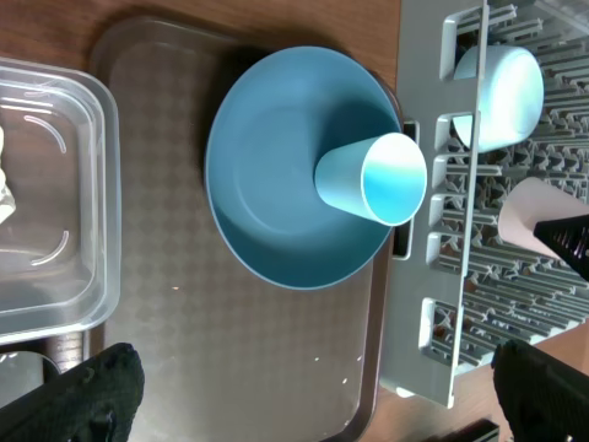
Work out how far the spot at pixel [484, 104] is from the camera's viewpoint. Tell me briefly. Around 389 mm.
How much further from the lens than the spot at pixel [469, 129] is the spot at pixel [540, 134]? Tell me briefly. It's 178 mm farther away.
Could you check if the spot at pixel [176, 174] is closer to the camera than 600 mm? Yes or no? yes
